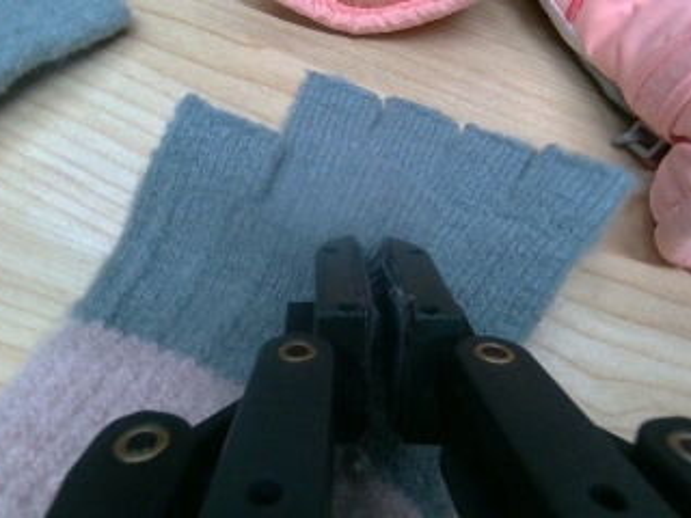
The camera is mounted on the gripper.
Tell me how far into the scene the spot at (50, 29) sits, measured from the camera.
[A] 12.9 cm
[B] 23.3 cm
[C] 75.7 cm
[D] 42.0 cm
A
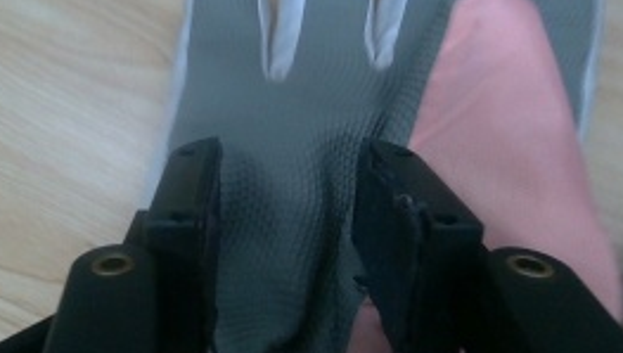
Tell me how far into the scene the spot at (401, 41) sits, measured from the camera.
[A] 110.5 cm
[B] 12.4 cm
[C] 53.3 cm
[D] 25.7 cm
B
